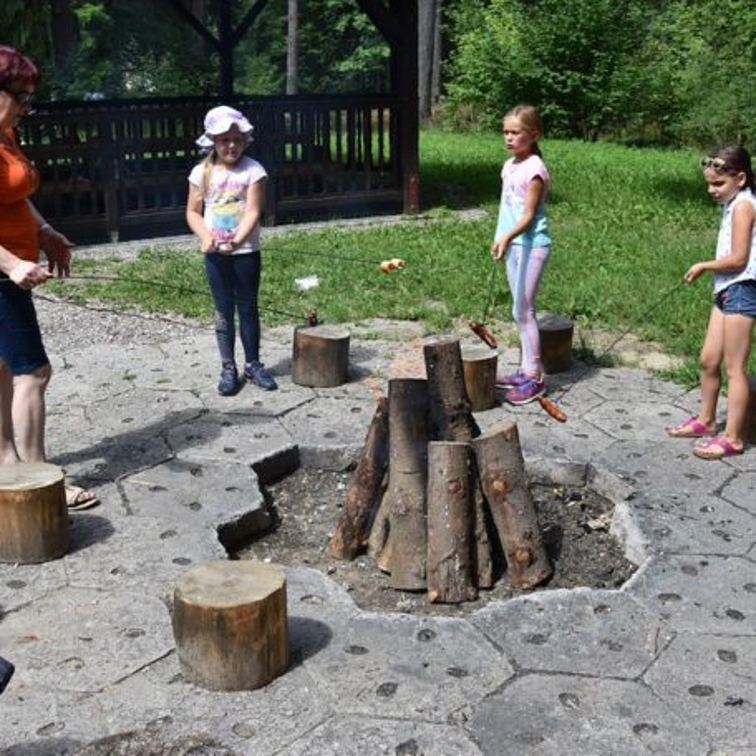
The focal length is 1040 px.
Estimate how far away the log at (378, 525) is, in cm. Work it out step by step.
Edges: (385, 490), (381, 570)
Physical size ≈ 32.6 cm
Apparent size = √((385 − 381)² + (570 − 490)²) = 80 px
Distance = focal length × physical size / apparent size = 1040 × 32.6 / 80 = 423.8 cm
